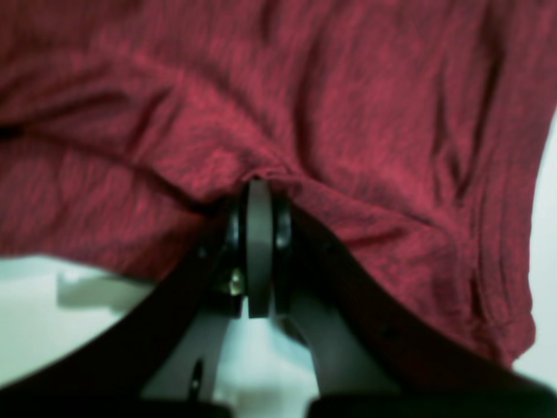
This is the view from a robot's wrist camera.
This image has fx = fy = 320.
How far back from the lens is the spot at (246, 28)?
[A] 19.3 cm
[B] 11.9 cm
B

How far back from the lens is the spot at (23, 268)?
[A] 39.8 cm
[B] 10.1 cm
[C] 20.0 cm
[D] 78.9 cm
B

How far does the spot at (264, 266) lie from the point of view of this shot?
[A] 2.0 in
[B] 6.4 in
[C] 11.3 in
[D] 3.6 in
D

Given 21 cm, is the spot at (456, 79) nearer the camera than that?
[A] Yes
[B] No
A

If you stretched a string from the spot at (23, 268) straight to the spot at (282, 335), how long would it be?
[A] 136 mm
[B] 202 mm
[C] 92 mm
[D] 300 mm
C

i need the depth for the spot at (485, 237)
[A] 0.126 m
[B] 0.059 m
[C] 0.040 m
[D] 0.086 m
A

